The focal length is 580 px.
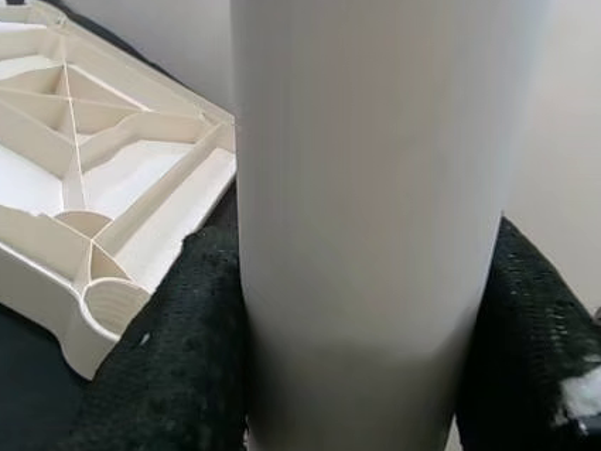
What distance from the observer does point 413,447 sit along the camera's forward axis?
0.255 feet

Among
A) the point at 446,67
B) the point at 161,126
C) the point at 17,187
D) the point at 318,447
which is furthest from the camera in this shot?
the point at 161,126

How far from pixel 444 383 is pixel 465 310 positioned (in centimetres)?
1.2

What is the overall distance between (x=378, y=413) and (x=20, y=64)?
1.960 ft

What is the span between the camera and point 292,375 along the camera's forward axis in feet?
0.24

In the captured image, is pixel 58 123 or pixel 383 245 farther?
pixel 58 123

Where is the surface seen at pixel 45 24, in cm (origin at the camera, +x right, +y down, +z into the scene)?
(-28.2, -22.3, 62.4)

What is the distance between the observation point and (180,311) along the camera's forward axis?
0.07 m

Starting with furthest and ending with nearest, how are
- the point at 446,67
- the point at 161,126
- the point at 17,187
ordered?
the point at 161,126
the point at 17,187
the point at 446,67

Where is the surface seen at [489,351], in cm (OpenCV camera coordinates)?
(2.3, 1.5, 6.9)

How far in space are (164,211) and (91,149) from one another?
3.12 inches

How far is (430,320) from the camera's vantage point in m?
0.07

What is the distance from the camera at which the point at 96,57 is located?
0.65m

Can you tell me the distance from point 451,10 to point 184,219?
1.321ft

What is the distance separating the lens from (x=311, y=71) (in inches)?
2.18

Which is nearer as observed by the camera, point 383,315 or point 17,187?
point 383,315

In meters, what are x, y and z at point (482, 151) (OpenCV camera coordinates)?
(0.019, -0.007, 0.058)

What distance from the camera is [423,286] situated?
6.2 cm

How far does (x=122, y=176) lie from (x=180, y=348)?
0.43 m

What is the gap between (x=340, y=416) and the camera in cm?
7.3

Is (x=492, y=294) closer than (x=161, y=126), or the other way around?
(x=492, y=294)

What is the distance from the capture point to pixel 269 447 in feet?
0.27
